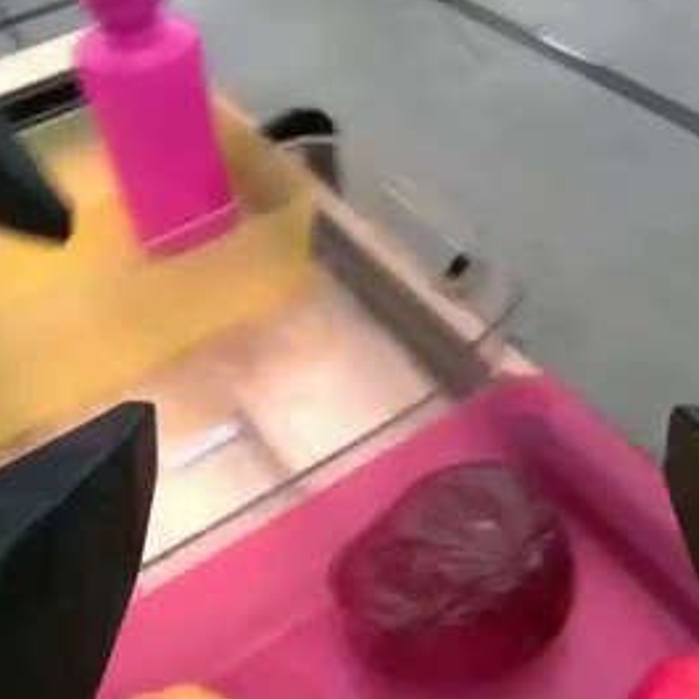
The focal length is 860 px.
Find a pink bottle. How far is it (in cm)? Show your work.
Position in the image: (141, 48)
Edges: (91, 104), (202, 63)
Apparent size = √((202 - 91)² + (104 - 63)²) = 118 px
True size ≈ 6.7 cm
Depth = focal length × true size / apparent size = 860 × 6.7 / 118 = 48.8 cm
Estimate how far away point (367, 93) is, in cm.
235.8
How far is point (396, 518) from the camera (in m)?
0.327
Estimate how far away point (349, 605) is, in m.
0.323
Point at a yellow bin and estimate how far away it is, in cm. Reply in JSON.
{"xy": [1, 325], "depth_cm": 42.3}
